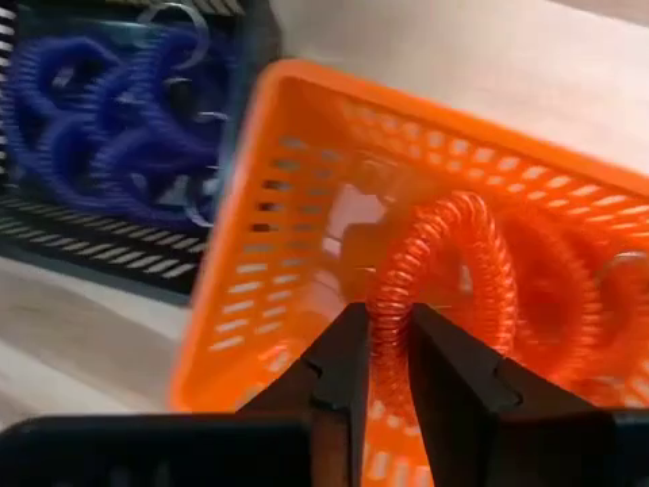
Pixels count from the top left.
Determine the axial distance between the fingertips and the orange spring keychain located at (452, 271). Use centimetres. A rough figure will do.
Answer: About 4 centimetres.
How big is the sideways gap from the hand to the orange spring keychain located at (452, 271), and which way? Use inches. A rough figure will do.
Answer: 1 inch to the right, approximately.
